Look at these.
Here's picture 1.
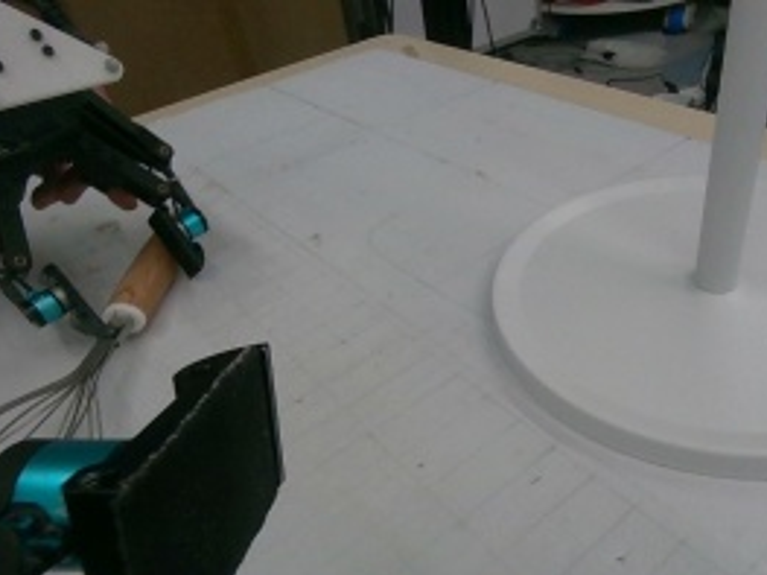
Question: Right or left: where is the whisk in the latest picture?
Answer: left

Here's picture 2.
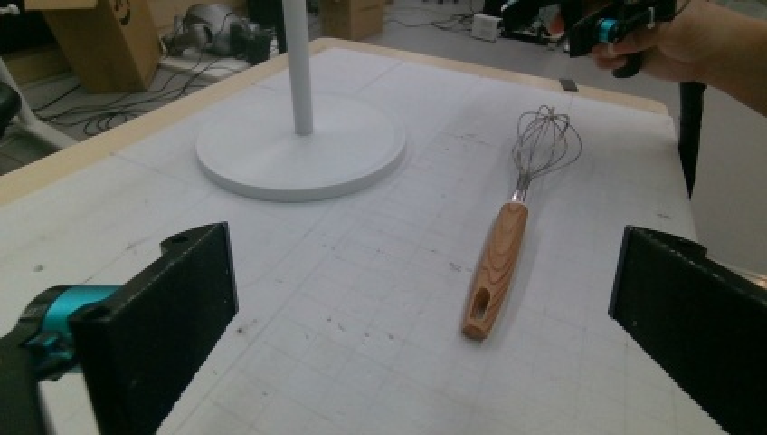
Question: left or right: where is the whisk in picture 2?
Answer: right

